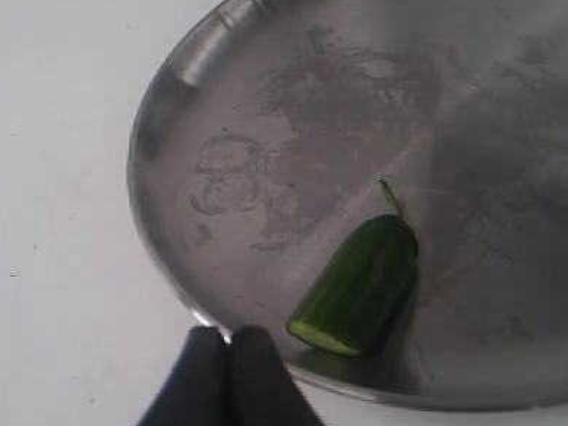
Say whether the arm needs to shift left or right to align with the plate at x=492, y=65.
right
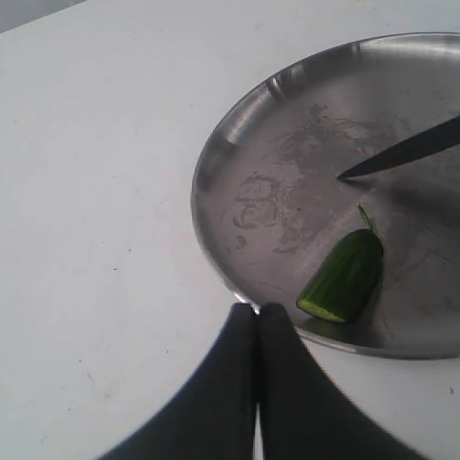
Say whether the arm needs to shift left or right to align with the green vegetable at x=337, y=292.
right
